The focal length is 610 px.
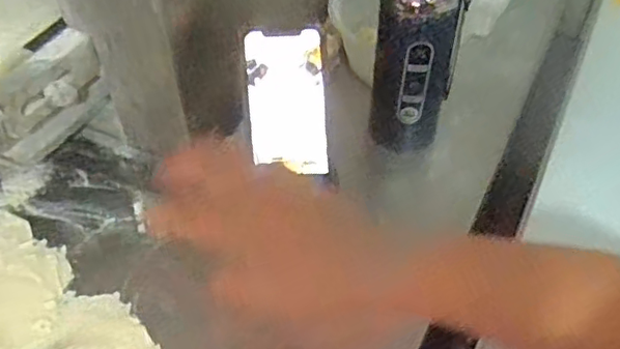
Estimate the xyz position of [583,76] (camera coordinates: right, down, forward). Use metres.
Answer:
(0.334, -0.121, 0.727)

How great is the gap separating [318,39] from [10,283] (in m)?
0.340

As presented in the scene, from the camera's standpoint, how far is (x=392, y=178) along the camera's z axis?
641 mm

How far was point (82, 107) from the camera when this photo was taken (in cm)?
60.4

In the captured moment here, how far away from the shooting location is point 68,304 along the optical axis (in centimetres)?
53.7

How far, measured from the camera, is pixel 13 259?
1.848 feet

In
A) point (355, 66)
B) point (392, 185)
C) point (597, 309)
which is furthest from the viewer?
point (355, 66)

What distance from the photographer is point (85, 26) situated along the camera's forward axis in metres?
0.542

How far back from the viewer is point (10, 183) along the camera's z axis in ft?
2.069

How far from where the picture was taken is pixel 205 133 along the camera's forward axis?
0.614 metres

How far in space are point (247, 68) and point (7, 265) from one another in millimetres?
272

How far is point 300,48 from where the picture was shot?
0.547 metres

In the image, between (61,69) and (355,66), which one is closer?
(61,69)

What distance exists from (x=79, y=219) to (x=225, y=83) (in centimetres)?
18.9

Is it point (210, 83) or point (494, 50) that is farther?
point (494, 50)

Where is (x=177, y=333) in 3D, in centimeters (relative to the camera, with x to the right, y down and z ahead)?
(-10.8, 13.2, 51.5)

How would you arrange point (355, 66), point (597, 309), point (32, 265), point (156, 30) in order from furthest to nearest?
point (355, 66), point (32, 265), point (156, 30), point (597, 309)

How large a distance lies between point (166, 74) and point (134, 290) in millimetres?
189

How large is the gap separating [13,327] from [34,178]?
170 millimetres

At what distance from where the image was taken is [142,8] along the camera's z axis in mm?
495

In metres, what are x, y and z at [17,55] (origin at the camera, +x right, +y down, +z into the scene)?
(-0.241, -0.099, 0.530)

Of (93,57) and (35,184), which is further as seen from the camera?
(35,184)

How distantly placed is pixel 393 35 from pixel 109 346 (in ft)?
1.179
